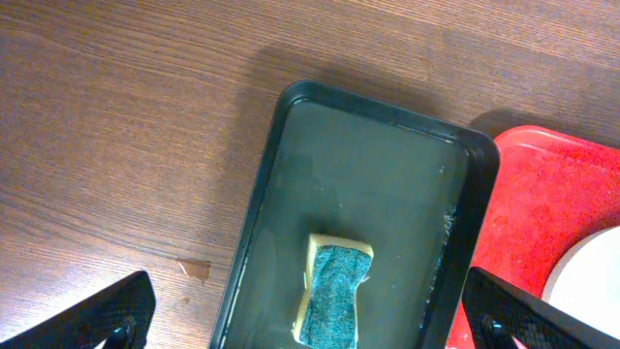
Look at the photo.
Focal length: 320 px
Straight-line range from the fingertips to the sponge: 17.5 cm.
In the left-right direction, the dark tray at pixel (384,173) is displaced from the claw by 6.8 cm to the right.
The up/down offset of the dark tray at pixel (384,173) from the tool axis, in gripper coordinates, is 5.4 cm down.
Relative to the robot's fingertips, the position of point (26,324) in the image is lower.
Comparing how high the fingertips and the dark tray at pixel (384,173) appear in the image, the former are lower.
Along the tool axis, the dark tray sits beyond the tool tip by 19.2 cm.
